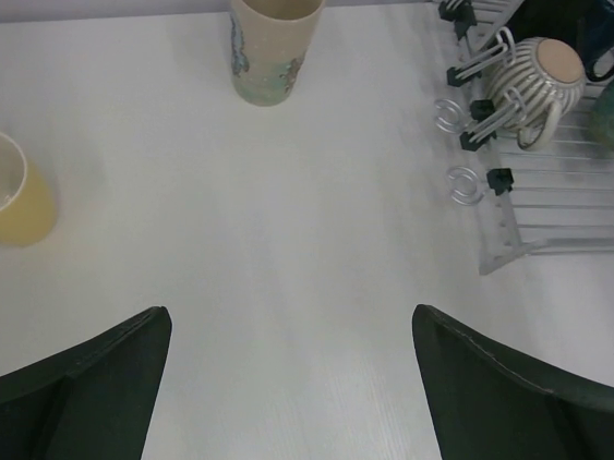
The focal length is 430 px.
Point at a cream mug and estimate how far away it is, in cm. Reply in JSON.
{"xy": [546, 70], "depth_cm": 45.5}
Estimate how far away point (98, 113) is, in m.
0.476
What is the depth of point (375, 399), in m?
0.438
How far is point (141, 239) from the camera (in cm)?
44.4
